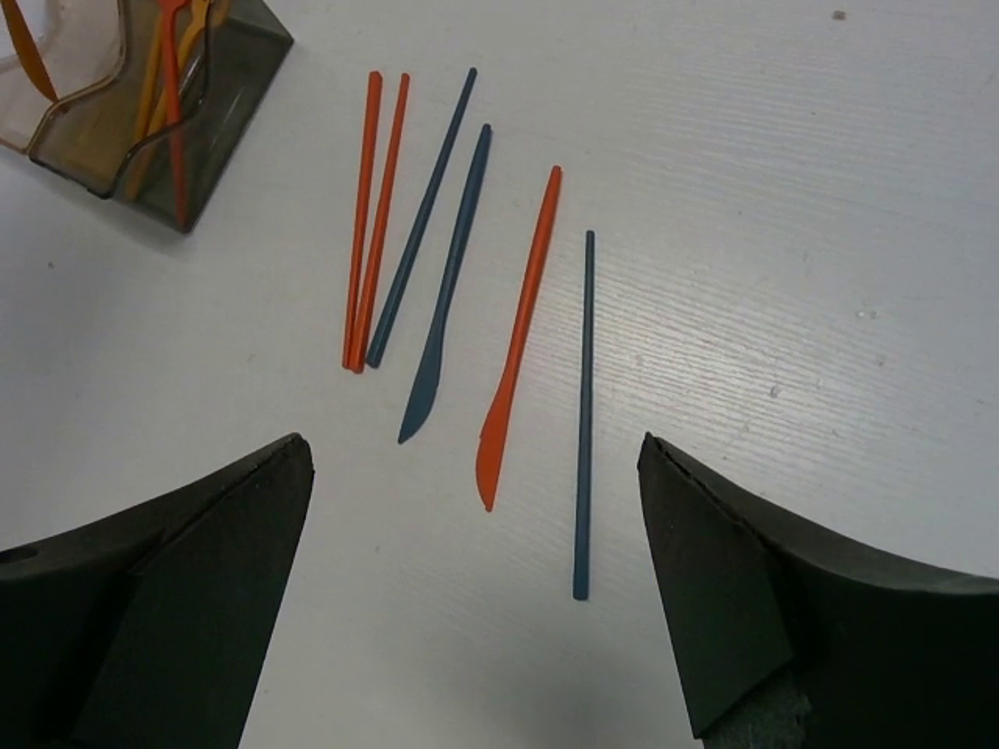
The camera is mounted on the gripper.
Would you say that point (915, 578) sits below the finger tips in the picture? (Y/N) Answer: Y.
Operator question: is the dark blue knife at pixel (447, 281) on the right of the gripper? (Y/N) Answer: N.
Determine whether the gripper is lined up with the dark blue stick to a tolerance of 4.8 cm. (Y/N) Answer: N.
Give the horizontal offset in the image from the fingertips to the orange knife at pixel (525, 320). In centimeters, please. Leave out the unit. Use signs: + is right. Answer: 1.9
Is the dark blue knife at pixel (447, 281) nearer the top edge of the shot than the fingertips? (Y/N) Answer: Y.
